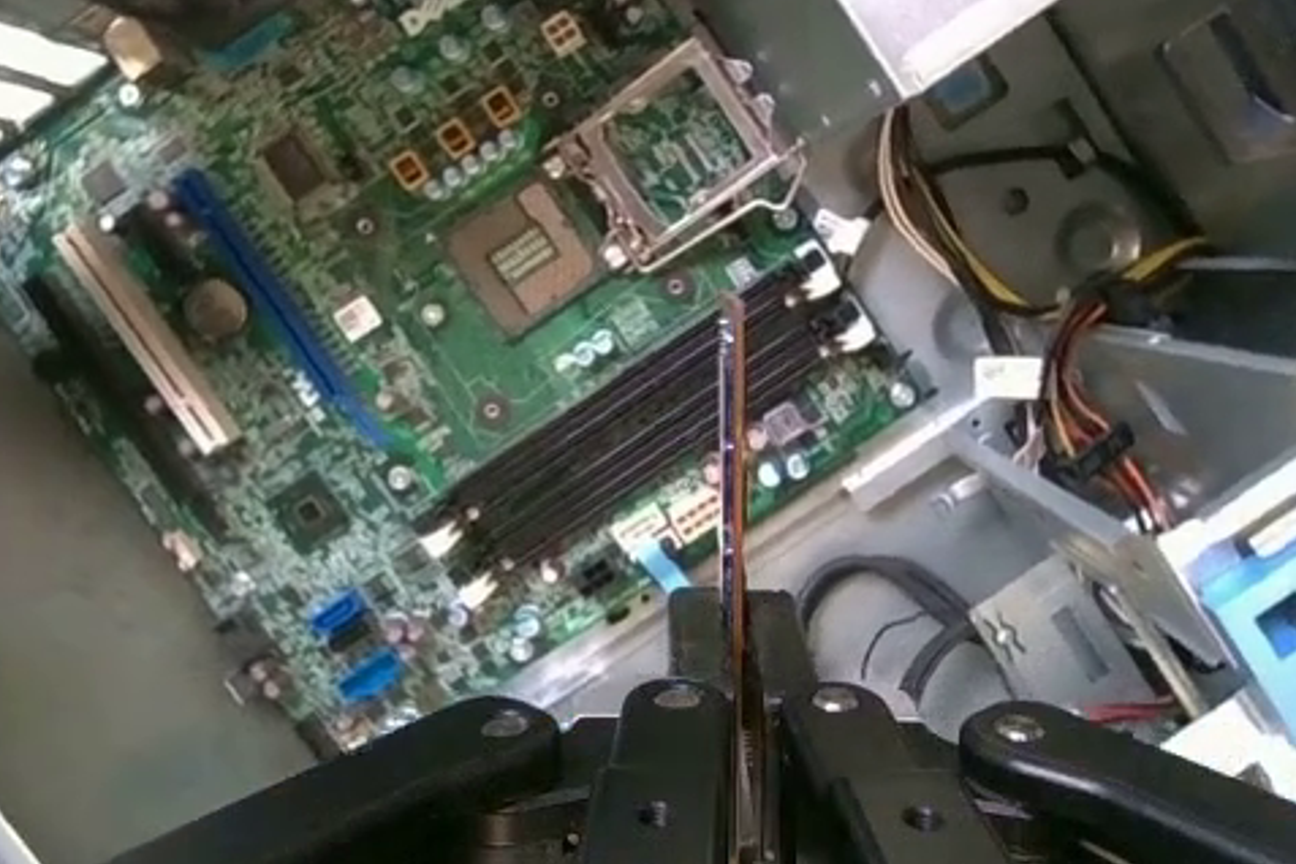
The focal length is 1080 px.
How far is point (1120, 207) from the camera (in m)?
0.373
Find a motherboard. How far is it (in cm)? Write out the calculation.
Pixel: (368, 286)
Edges: (139, 502), (753, 96)
Size in the image = sqrt((753 - 139)^2 + (502 - 96)^2) = 736 px
Real size: about 24.8 cm
Distance = focal length * real size / size in the image = 1080 * 24.8 / 736 = 36.4 cm
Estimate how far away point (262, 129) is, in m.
0.357
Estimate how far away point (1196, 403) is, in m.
0.284
